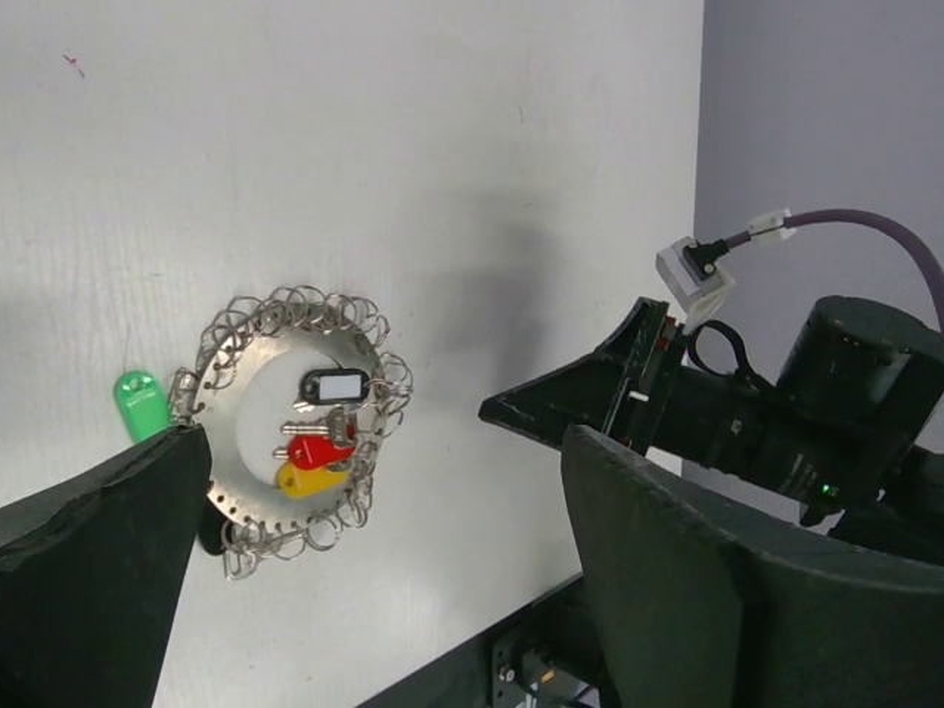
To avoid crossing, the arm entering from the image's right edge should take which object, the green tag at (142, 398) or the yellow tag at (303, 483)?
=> The yellow tag.
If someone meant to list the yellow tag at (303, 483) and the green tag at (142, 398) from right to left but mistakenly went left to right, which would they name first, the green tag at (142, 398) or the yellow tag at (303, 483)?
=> The green tag.
